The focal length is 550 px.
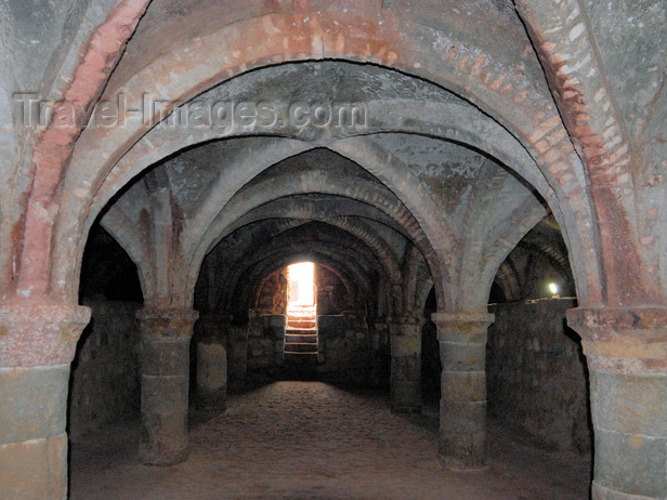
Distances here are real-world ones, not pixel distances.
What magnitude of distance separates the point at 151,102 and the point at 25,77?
28.8 inches

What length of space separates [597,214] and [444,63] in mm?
1316

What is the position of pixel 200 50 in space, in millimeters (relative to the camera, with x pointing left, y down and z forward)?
(834, -1256, 3470)

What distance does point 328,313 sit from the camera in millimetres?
17515

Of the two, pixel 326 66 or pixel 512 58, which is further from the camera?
pixel 326 66

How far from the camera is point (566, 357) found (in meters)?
7.60

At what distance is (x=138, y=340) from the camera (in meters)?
10.8

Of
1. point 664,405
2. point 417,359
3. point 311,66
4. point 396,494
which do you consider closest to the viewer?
point 664,405

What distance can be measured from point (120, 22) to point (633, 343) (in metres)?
3.25

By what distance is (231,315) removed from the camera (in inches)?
493

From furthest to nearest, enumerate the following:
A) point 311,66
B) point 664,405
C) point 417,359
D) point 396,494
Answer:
point 417,359
point 396,494
point 311,66
point 664,405

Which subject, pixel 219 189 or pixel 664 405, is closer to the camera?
pixel 664 405

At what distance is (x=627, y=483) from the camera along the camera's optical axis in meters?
3.07

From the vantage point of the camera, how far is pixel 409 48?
350 cm

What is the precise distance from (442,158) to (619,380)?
3.49m

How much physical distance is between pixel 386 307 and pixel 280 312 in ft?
22.8

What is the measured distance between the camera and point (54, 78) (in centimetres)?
296

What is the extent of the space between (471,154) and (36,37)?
4.39 metres

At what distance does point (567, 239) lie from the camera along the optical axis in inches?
140

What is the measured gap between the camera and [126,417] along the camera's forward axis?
32.4 feet

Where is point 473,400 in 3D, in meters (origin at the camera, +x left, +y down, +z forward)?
(-1.66, 1.79, 6.58)

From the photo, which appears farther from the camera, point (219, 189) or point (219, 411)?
point (219, 411)

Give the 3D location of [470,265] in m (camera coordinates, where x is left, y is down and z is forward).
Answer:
(-1.60, 0.18, 6.48)
